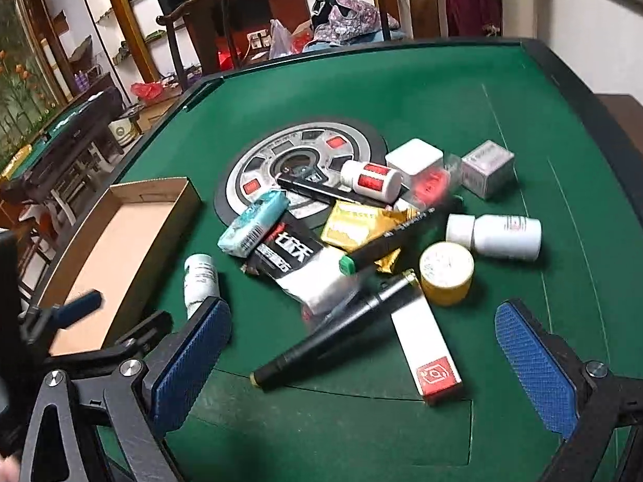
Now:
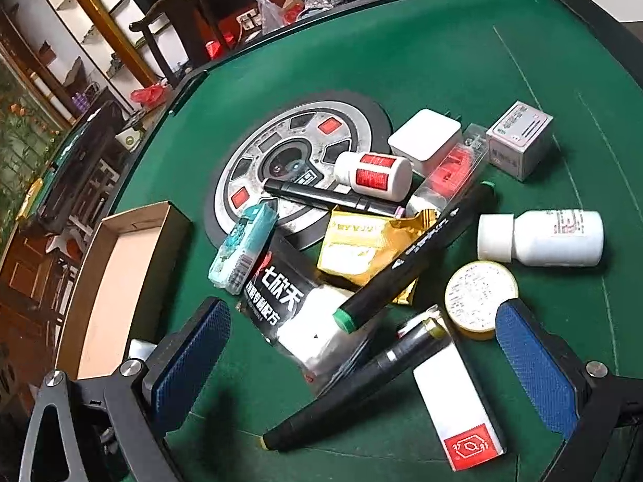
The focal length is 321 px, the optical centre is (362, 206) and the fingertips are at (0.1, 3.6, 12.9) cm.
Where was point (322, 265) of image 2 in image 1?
[325, 237]
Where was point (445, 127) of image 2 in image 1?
[430, 153]
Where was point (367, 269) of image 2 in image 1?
[360, 242]
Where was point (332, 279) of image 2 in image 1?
[333, 245]
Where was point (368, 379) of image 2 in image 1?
[356, 316]
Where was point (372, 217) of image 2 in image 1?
[369, 207]
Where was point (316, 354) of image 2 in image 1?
[317, 295]
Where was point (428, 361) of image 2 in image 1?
[403, 308]
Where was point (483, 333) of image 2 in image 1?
[447, 289]
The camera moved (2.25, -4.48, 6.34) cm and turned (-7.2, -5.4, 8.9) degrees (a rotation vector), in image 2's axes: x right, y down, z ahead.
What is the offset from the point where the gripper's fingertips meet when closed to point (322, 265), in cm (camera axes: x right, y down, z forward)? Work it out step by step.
Same point in image 1: (325, 237)
Lens distortion: small
With the camera's turn undone = (325, 237) rotated by (7.2, 5.4, -8.9) degrees = (358, 200)
Disparity in y = 200 - 265 = -65 px
Pixels from centre = 200 - 206 = -6 px
Depth = (focal length · move down - pixels from centre · move ahead) / disparity = (321 · (-4.48) - (-6) · 6.34) / (-65) = (-1438.08 - (-38.04)) / (-65) = -1400.04 / (-65) = 21.5 cm
Right of the camera = (x - centre x) · depth / focal length = (322 - 362) · 21.5 / 321 = -2.7 cm
Down from the camera = (y - centre y) · depth / focal length = (265 - 206) · 21.5 / 321 = 4.0 cm
Offset = (right, down, depth) - fingertips = (-2.7, 4.0, 21.5) - (0.1, 3.6, 12.9) = (-2.8, 0.4, 8.6) cm
If I closed now, would that point be between the fingertips? no
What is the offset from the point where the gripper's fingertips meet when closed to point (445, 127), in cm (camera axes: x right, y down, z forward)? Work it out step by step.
Same point in image 1: (430, 153)
Lens distortion: small
With the camera's turn undone = (430, 153) rotated by (7.2, 5.4, -8.9) degrees = (452, 96)
Disparity in y = 96 - 127 = -31 px
Pixels from centre = 96 - 206 = -110 px
Depth = (focal length · move down - pixels from centre · move ahead) / disparity = (321 · (-4.48) - (-110) · 6.34) / (-31) = (-1438.08 - (-697.4)) / (-31) = -740.68 / (-31) = 23.9 cm
Right of the camera ≈ 6.5 cm
Down from the camera ≈ -6.2 cm
Offset = (right, down, depth) - fingertips = (6.5, -6.2, 23.9) - (0.1, 3.6, 12.9) = (6.4, -9.8, 11.0) cm
If I closed now, would that point be between the fingertips? no
